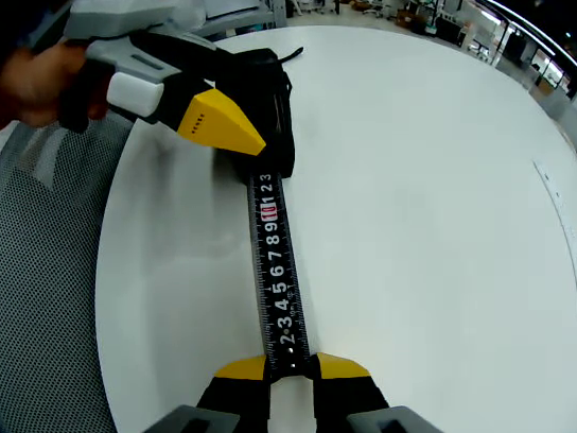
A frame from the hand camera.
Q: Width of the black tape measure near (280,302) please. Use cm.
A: roughly 2.3 cm
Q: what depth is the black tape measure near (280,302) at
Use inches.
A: I'd say 4.7 in.
